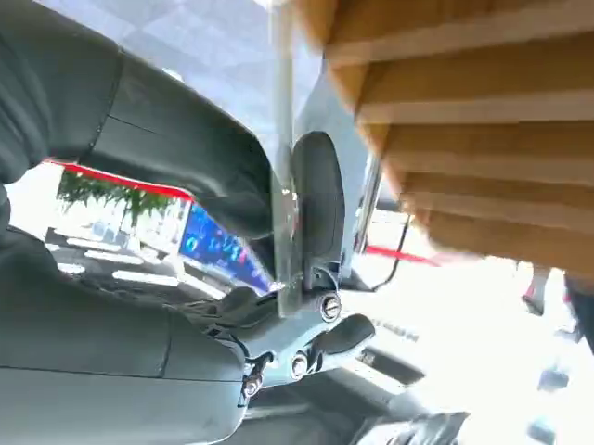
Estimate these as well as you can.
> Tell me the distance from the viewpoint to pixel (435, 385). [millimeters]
about 5303 mm
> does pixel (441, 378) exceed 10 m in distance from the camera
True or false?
false
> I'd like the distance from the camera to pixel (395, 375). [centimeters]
about 565.4 cm
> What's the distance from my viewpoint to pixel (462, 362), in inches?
about 203.8 in
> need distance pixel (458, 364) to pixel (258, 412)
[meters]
about 2.637 m
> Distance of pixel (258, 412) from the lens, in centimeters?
about 499.3 cm
